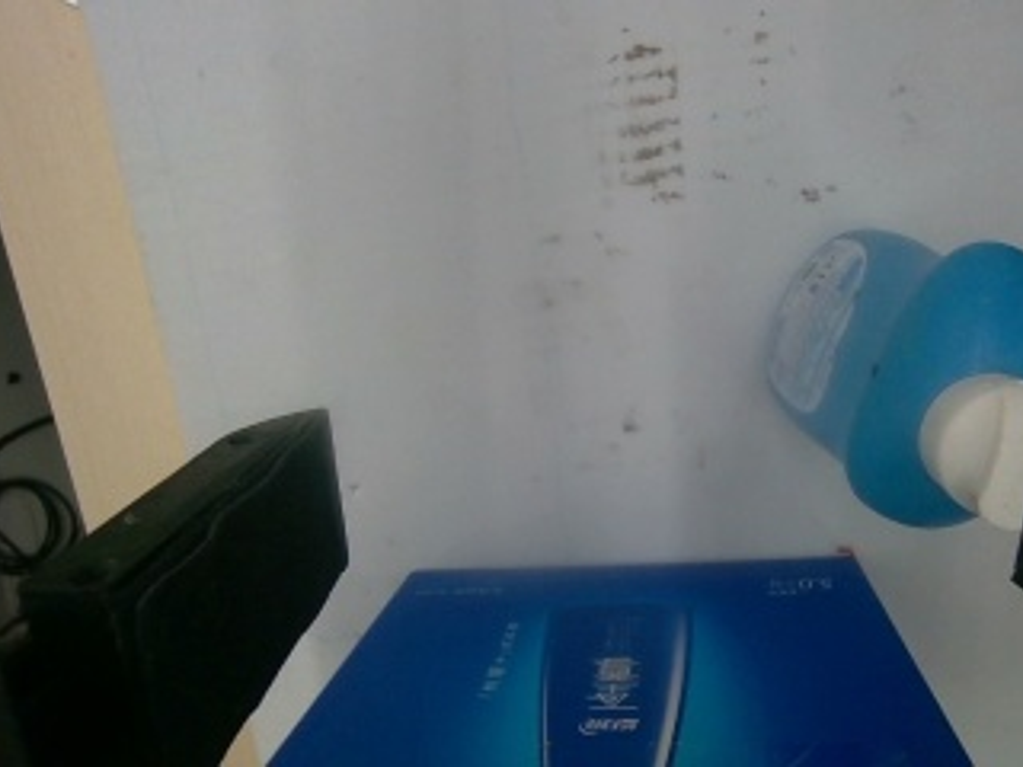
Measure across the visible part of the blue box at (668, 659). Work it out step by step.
True size ≈ 24.2 cm
Edges: (346, 659), (909, 659)
Size in the image = 909 − 346 = 563 px
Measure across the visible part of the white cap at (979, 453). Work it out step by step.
True size ≈ 3.1 cm
Edges: (962, 503), (1006, 380)
Size in the image = √((1006 − 962)² + (503 − 380)²) = 131 px
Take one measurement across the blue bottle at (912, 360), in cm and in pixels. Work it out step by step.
True size ≈ 7.2 cm
Edges: (843, 460), (995, 243)
Size in the image = √((995 − 843)² + (460 − 243)²) = 265 px
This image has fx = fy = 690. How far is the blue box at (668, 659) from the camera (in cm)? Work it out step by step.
Distance from the camera = focal length × true size ÷ size in the image = 690 × 24.2 ÷ 563 = 29.7 cm
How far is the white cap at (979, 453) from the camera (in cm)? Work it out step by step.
Distance from the camera = focal length × true size ÷ size in the image = 690 × 3.1 ÷ 131 = 16.3 cm
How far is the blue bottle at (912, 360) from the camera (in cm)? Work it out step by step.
Distance from the camera = focal length × true size ÷ size in the image = 690 × 7.2 ÷ 265 = 18.7 cm
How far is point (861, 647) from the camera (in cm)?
29.4
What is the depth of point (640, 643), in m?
0.30
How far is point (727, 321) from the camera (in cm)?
34.5
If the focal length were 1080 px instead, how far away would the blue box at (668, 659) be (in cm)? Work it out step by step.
Distance from the camera = focal length × true size ÷ size in the image = 1080 × 24.2 ÷ 563 = 46.4 cm
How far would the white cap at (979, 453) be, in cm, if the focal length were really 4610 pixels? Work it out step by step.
Distance from the camera = focal length × true size ÷ size in the image = 4610 × 3.1 ÷ 131 = 109.1 cm
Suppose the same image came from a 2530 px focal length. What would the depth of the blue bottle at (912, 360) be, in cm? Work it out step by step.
Distance from the camera = focal length × true size ÷ size in the image = 2530 × 7.2 ÷ 265 = 68.7 cm
